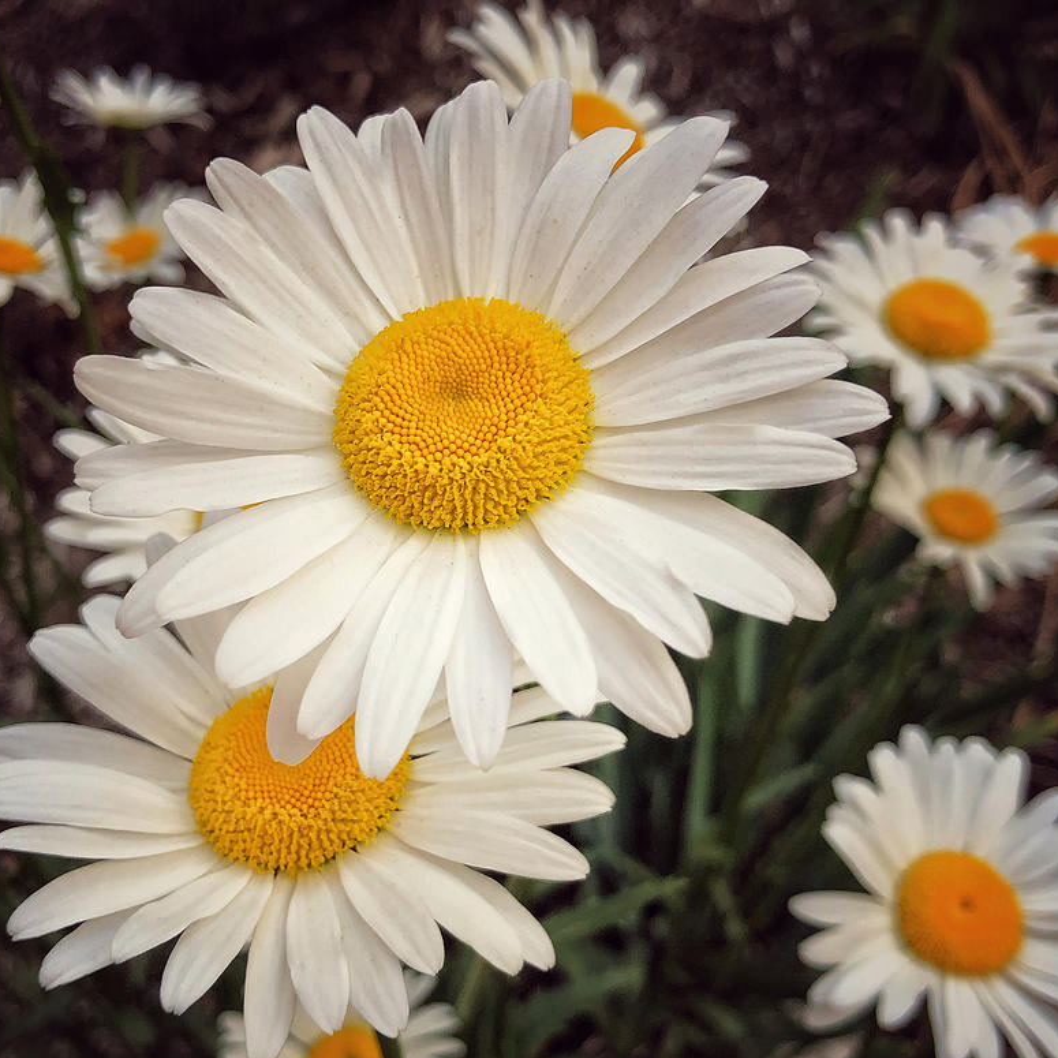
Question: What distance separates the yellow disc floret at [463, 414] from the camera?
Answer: ~0.158 m

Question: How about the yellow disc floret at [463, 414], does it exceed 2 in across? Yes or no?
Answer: no

